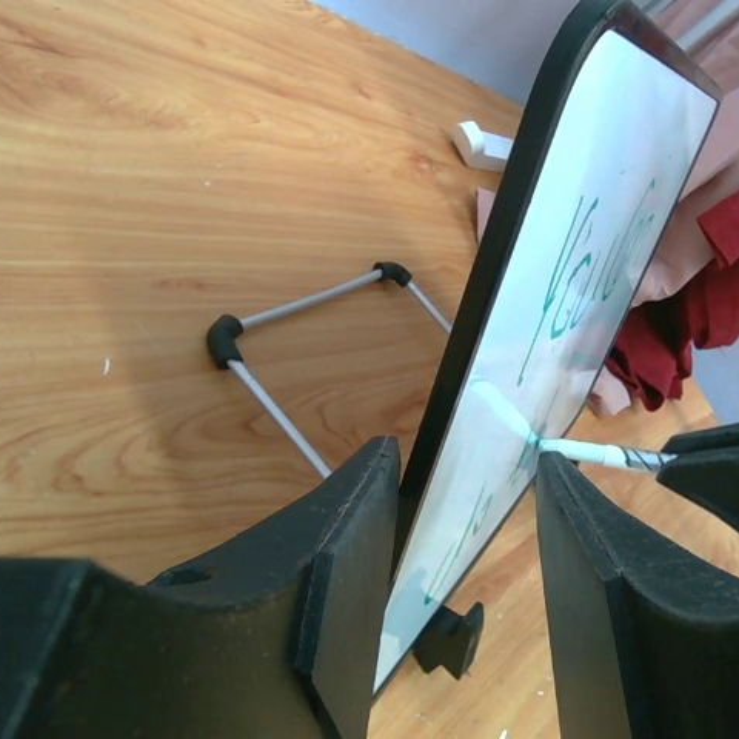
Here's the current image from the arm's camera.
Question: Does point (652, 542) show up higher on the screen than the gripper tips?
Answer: no

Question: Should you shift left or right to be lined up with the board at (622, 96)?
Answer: right

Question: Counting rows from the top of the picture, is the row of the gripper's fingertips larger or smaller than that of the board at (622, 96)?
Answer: larger

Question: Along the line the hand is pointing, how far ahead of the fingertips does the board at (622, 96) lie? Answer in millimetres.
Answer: 57 millimetres

